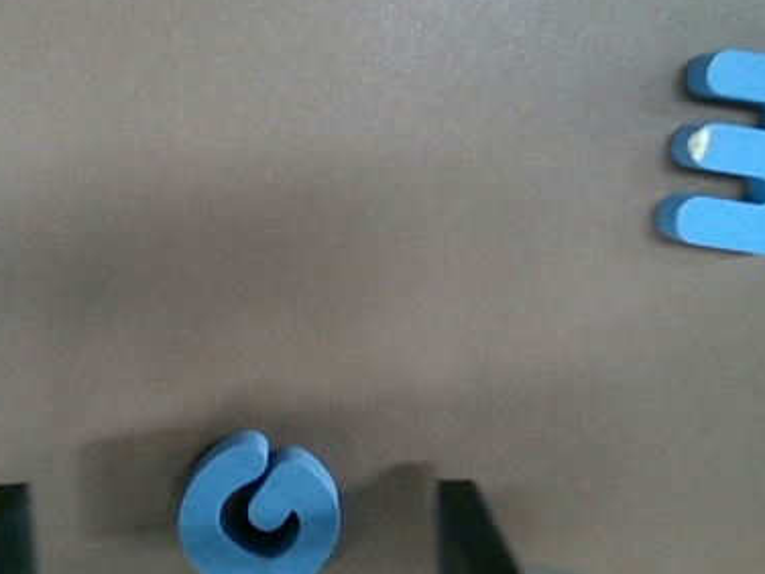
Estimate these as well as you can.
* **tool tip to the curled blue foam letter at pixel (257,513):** 1.1 cm
